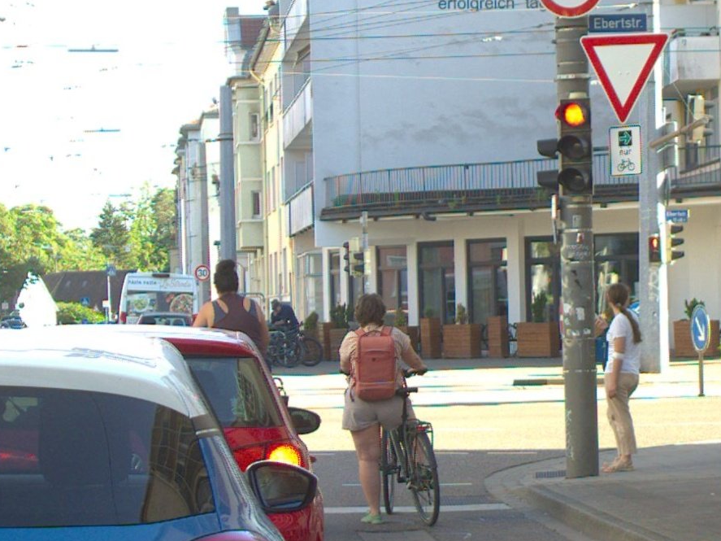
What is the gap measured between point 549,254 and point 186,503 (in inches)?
2558

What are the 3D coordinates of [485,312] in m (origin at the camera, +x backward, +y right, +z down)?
(-67.96, 3.06, 1.02)

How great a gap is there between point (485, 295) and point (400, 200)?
3.71 meters

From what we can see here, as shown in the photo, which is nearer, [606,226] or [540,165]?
[606,226]

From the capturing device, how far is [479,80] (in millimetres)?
74237

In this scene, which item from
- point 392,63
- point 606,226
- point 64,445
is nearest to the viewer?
point 64,445

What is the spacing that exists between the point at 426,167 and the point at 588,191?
9.09 metres

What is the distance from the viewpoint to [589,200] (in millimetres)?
65678

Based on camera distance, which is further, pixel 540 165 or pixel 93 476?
pixel 540 165

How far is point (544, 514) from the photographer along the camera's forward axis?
20775mm

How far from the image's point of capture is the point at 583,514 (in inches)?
792

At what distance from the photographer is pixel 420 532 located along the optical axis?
65.1ft

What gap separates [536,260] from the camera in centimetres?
7058

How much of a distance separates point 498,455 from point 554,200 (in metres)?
39.1

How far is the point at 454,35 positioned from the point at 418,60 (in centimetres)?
120

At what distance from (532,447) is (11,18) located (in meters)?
13.5

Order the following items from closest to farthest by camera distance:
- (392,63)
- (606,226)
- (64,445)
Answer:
(64,445) < (606,226) < (392,63)

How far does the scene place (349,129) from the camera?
74.2 m

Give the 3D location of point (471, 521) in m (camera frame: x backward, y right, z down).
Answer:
(-20.39, 0.81, 1.83)

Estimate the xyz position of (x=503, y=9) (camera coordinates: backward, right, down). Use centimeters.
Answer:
(-7434, 380, -689)

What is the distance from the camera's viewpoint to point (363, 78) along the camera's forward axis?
74205 mm

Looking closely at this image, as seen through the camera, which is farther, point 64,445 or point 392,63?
point 392,63

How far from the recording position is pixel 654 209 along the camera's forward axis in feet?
224
